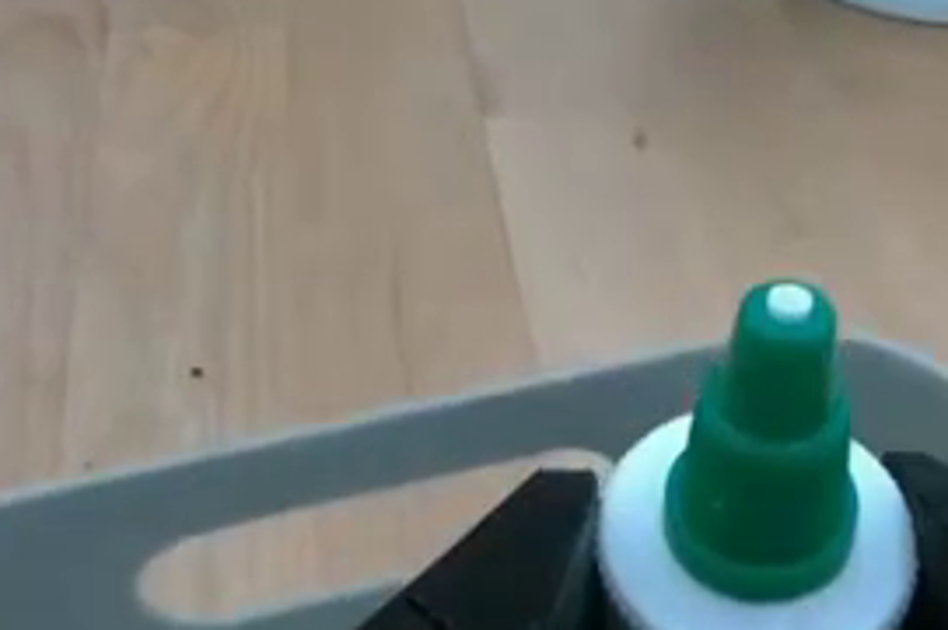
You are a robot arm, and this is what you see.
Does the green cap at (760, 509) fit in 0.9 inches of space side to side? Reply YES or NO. YES.
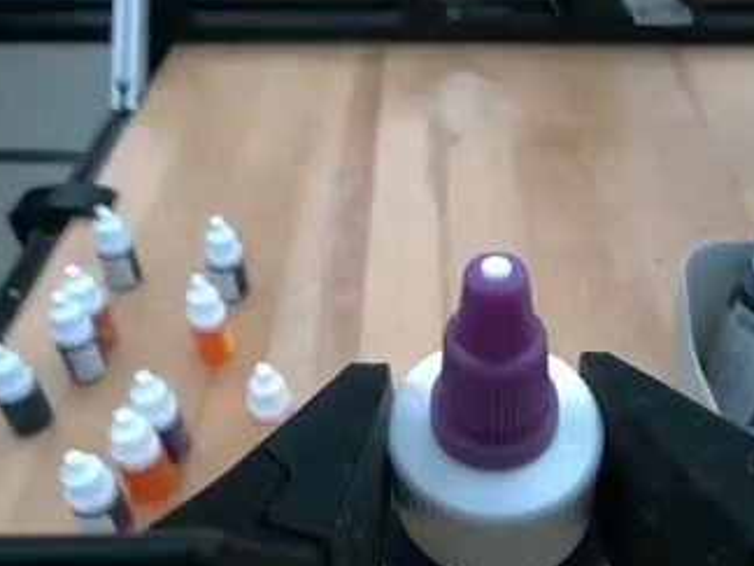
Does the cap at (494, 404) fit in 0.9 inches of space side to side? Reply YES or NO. YES.
